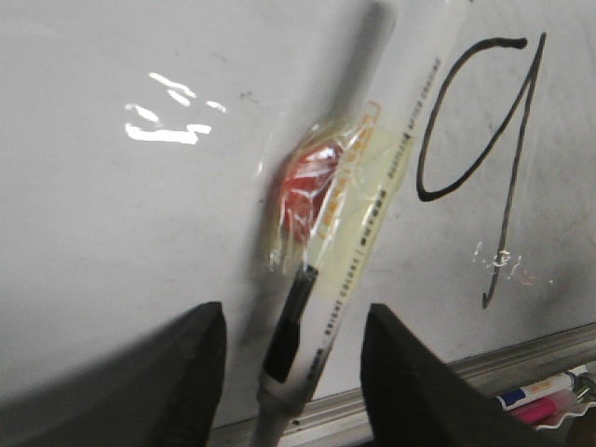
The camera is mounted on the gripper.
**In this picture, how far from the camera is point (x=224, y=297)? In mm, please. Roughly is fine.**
127

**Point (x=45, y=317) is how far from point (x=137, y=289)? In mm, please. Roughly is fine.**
20

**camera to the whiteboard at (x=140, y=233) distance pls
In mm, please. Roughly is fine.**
111

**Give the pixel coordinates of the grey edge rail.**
(x=521, y=358)

